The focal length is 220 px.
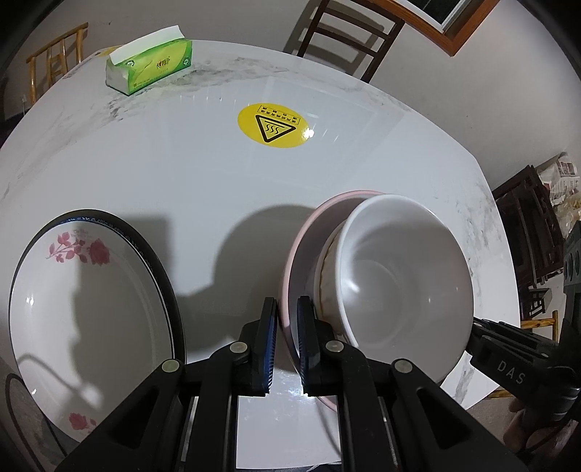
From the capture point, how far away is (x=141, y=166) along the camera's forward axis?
187 mm

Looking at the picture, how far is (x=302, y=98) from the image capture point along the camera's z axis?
1.012 feet

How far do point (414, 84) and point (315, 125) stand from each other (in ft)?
3.50

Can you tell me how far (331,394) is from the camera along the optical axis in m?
0.06

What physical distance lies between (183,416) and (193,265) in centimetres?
13.5

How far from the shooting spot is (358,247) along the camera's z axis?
5.94 inches

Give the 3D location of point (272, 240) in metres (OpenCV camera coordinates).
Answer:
(-0.015, -0.006, 0.202)

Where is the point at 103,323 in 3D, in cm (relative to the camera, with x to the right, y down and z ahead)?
(-14.4, 5.9, 12.1)

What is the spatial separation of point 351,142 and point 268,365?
31.3 centimetres

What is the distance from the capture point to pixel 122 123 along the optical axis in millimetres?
198

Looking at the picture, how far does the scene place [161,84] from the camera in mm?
241

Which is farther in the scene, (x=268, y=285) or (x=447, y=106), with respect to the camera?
(x=447, y=106)

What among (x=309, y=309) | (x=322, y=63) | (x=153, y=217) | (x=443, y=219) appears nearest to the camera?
(x=309, y=309)

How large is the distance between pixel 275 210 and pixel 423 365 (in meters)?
0.18

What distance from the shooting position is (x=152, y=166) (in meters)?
0.19

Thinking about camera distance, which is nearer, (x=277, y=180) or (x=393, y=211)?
(x=393, y=211)

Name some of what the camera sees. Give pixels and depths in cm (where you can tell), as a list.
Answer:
- rose-patterned plate [87,312]
- round yellow warning sticker [273,125]: 26.0 cm
- green tissue box [151,67]
- pink plate [301,254]: 13.2 cm
- white bowl [403,276]: 15.7 cm

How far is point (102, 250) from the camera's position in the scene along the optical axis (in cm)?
12.5
